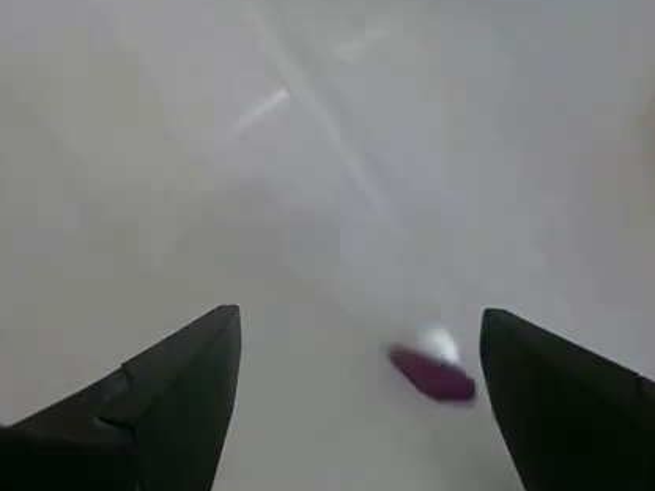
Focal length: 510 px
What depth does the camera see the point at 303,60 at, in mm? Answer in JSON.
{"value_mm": 314}
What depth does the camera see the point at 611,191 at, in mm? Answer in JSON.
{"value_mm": 360}
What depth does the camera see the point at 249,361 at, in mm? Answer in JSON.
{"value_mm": 328}
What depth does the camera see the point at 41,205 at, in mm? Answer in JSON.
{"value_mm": 297}
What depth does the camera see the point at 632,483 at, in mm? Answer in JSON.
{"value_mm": 65}
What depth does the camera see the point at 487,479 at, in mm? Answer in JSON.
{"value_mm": 368}
